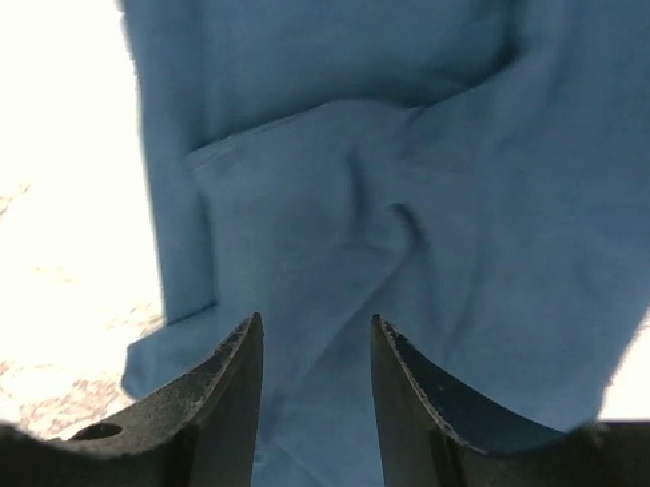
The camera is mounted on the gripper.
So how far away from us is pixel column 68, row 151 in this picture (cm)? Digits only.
18.3
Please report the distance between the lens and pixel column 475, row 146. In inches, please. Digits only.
6.9
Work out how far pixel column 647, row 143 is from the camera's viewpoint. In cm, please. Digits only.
18.2
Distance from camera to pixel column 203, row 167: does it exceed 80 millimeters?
Yes.
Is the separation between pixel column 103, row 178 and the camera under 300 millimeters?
Yes.
